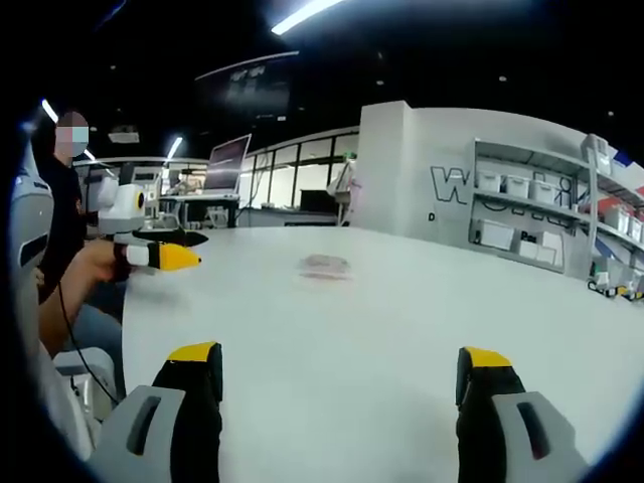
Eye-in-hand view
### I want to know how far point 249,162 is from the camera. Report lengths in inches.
195.3in

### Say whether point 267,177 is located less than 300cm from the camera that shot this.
No

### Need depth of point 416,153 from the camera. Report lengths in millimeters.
2782mm

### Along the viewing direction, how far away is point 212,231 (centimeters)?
68.9cm

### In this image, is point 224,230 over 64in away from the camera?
No

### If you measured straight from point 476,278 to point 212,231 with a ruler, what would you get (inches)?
33.1in

